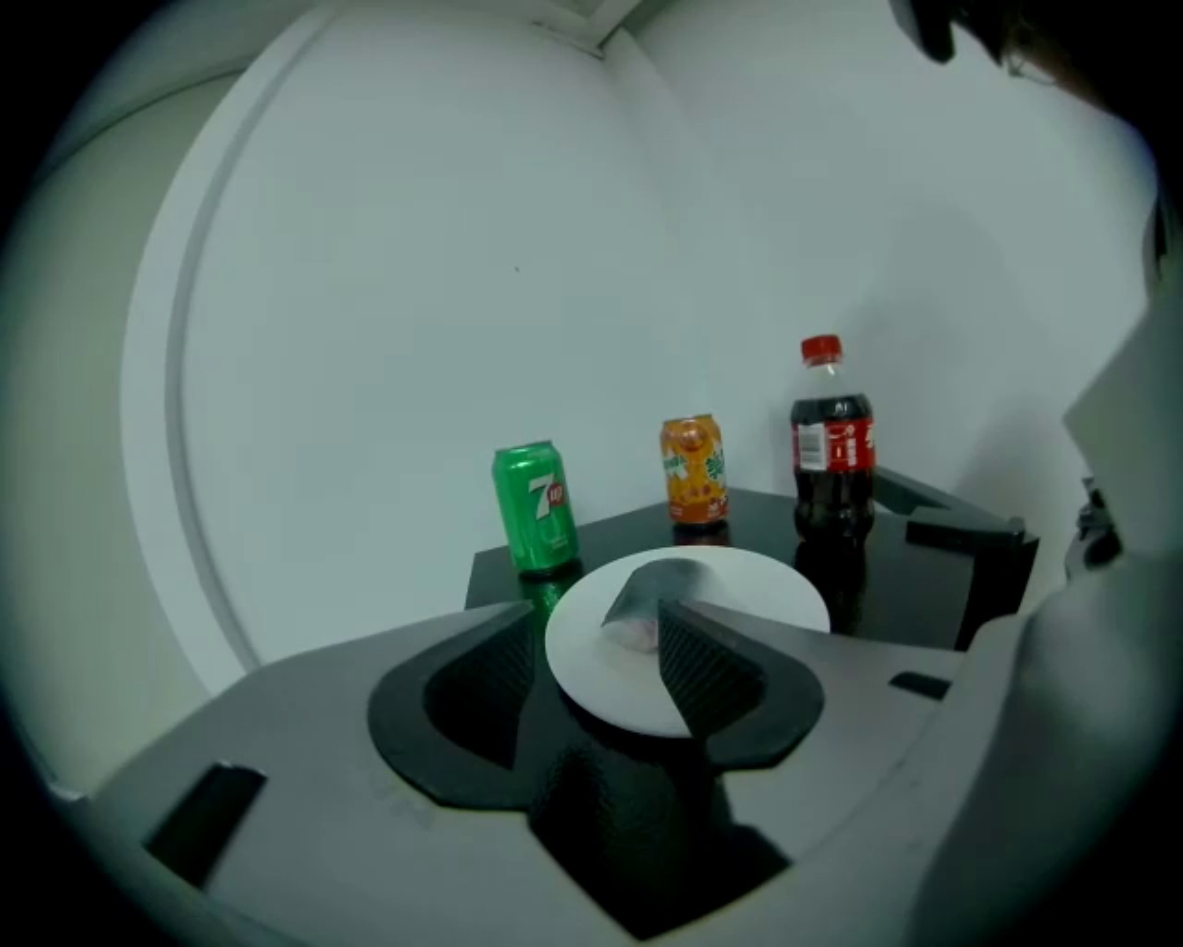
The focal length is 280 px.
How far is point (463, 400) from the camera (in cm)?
32.7
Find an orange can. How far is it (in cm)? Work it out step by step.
Location: (692, 442)
Endpoints: (666, 475), (723, 467)
Span in the image = √((723 − 666)² + (475 − 467)²) = 58 px
Actual span ≈ 5.8 cm
Depth = focal length × actual span ÷ span in the image = 280 × 5.8 ÷ 58 = 28.0 cm
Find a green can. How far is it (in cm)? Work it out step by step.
Location: (527, 474)
Endpoints: (522, 447), (549, 572)
Span in the image = √((549 − 522)² + (572 − 447)²) = 128 px
Actual span ≈ 11.3 cm
Depth = focal length × actual span ÷ span in the image = 280 × 11.3 ÷ 128 = 24.7 cm
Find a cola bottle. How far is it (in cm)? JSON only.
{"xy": [832, 418], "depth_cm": 14.9}
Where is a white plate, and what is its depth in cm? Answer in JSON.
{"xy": [614, 681], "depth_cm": 11.1}
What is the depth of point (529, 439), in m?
0.37
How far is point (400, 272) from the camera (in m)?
0.27
